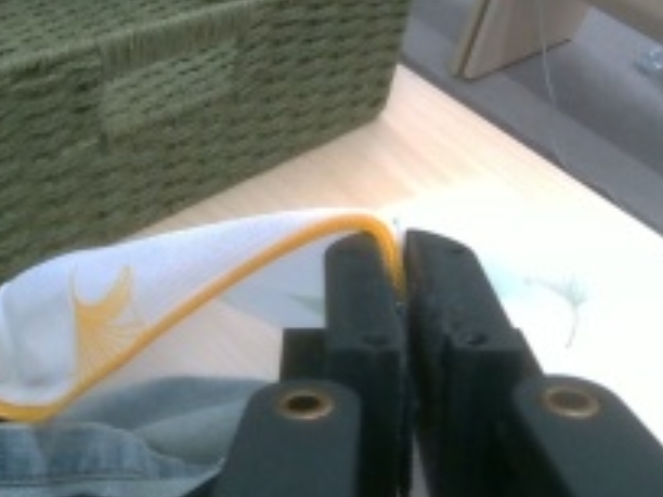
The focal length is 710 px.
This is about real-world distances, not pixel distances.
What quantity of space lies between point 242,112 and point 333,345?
1.098 ft

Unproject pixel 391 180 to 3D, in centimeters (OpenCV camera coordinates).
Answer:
(3.9, -4.5, 46.7)

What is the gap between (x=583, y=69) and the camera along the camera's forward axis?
7.050 ft

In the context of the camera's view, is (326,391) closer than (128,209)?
Yes

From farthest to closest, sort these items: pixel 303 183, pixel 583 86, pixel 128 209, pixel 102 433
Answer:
pixel 583 86, pixel 303 183, pixel 128 209, pixel 102 433

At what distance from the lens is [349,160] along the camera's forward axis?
47.3cm

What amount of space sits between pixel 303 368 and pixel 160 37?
0.895 ft

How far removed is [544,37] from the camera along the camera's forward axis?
2086mm

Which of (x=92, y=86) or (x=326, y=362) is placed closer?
(x=326, y=362)

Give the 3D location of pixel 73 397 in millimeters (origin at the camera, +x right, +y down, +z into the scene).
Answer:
(-75, 43, 205)

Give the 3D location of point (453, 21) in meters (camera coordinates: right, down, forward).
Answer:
(0.372, -0.696, 2.154)

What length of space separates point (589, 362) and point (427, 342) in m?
0.335

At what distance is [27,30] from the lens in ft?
1.636

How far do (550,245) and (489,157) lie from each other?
0.288 ft

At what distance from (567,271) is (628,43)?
218.6 centimetres

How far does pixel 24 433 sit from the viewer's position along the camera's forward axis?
20.7 cm

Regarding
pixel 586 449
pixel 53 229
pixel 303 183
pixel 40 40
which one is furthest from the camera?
pixel 40 40

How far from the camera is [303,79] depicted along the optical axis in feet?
1.377

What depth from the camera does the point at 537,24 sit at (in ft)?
6.556

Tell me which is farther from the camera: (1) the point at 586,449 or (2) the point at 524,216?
(2) the point at 524,216

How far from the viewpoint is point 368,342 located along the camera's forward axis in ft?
0.255

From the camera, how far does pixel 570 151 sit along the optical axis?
5.991 feet

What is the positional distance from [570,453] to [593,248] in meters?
0.425
